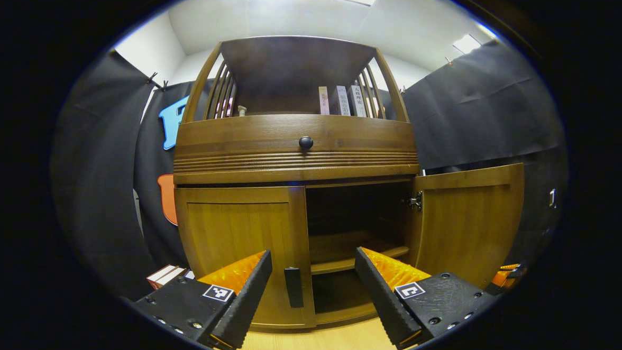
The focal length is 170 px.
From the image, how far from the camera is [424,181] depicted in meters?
0.30

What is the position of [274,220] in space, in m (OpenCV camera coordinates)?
(-0.066, 0.091, 0.287)

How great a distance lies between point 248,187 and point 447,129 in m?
1.07

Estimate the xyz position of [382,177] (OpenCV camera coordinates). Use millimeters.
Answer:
(146, 5, 324)

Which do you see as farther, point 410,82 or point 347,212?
point 410,82

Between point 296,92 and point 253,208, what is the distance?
2.178 ft

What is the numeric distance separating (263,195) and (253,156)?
0.08 m

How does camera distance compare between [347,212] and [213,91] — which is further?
[347,212]

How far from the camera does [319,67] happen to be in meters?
0.55

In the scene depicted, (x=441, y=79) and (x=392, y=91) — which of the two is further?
(x=441, y=79)

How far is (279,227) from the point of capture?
288 millimetres

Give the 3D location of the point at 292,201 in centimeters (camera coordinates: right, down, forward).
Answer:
(-3.3, 5.3, 29.4)

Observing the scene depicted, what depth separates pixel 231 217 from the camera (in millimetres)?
271

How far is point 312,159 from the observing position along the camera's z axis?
0.30 meters

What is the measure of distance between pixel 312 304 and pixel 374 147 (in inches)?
16.69

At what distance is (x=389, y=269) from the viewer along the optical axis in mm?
92

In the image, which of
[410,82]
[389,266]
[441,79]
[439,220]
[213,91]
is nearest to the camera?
[389,266]

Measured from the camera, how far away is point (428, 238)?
27.5 centimetres

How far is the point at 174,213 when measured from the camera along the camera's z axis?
1.933 ft

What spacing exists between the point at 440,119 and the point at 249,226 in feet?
3.73

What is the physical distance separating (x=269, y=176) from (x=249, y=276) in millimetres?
210

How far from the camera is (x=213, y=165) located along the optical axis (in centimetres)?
26.9

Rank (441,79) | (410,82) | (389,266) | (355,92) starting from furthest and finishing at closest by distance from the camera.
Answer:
(410,82) → (441,79) → (355,92) → (389,266)
